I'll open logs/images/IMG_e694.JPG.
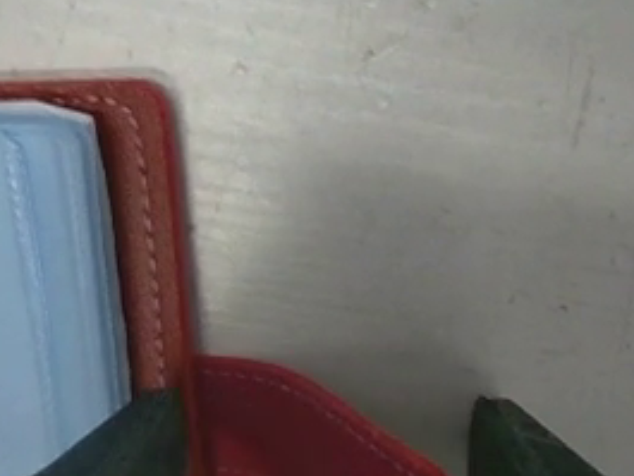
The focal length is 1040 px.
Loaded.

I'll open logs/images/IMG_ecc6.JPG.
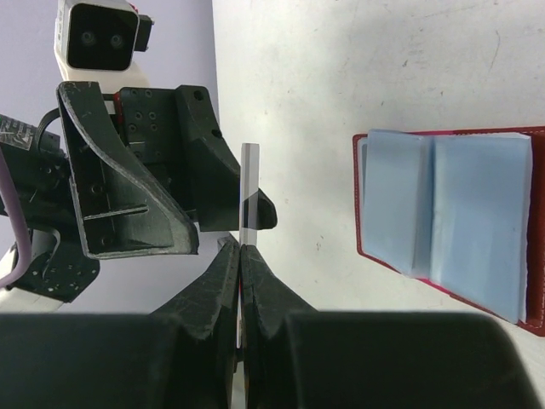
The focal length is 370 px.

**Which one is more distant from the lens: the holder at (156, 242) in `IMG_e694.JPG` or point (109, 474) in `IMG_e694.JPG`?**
As for the holder at (156, 242) in `IMG_e694.JPG` and point (109, 474) in `IMG_e694.JPG`, the farther away is the holder at (156, 242) in `IMG_e694.JPG`.

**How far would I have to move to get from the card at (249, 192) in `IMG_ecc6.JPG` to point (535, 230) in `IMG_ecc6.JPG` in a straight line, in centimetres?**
A string stretched from the card at (249, 192) in `IMG_ecc6.JPG` to point (535, 230) in `IMG_ecc6.JPG` would measure 14.3 centimeters.

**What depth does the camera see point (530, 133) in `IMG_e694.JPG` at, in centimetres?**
The photo places point (530, 133) in `IMG_e694.JPG` at a depth of 13.5 centimeters.

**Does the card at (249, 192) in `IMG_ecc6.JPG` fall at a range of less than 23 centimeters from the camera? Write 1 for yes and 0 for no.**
1

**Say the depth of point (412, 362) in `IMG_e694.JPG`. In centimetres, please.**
Along the camera's viewing axis, point (412, 362) in `IMG_e694.JPG` is 14.8 centimeters out.

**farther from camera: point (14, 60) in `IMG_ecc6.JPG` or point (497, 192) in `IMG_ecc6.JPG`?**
Out of point (14, 60) in `IMG_ecc6.JPG` and point (497, 192) in `IMG_ecc6.JPG`, the one further from the camera is point (14, 60) in `IMG_ecc6.JPG`.

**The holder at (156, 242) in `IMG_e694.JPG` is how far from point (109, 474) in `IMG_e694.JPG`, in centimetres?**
Straight-line distance, point (109, 474) in `IMG_e694.JPG` to the holder at (156, 242) in `IMG_e694.JPG`: 4.7 centimeters.

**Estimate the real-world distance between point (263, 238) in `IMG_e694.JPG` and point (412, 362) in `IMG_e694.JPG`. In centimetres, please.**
The segment joining point (263, 238) in `IMG_e694.JPG` and point (412, 362) in `IMG_e694.JPG` has a length of 2.8 centimeters.

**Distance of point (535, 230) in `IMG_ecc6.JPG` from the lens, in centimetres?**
Judging by eye, point (535, 230) in `IMG_ecc6.JPG` is 18.9 centimeters from the camera.

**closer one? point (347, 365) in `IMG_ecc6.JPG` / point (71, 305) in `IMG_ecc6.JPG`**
Of point (347, 365) in `IMG_ecc6.JPG` and point (71, 305) in `IMG_ecc6.JPG`, nearest the camera position is point (347, 365) in `IMG_ecc6.JPG`.

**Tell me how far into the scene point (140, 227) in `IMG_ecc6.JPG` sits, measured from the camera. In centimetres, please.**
Point (140, 227) in `IMG_ecc6.JPG` appears at a camera distance of 18.9 centimeters.

